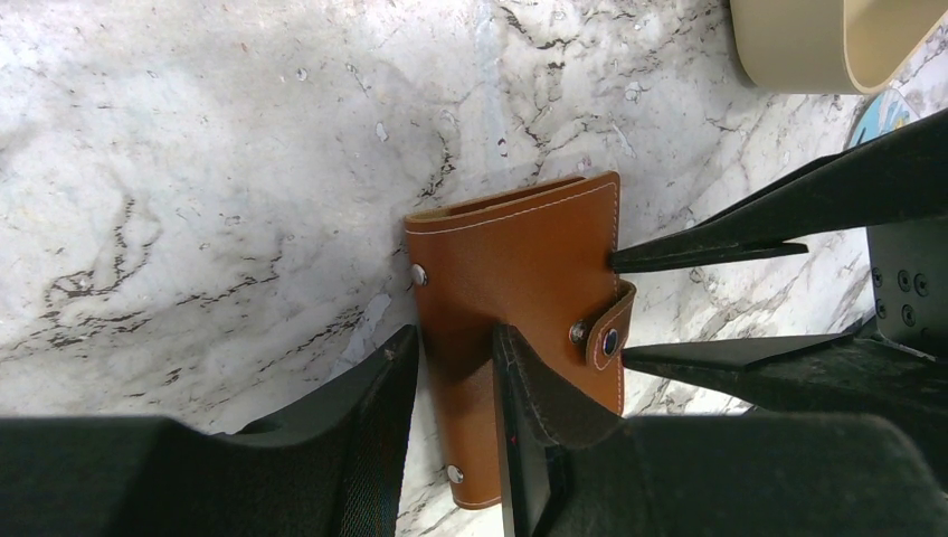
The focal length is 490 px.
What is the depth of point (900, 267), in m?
0.138
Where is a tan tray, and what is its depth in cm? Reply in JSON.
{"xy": [827, 46], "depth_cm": 16.7}
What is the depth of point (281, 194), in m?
0.119
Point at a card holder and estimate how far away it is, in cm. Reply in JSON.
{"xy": [527, 256], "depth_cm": 14.8}
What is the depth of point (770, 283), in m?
0.283
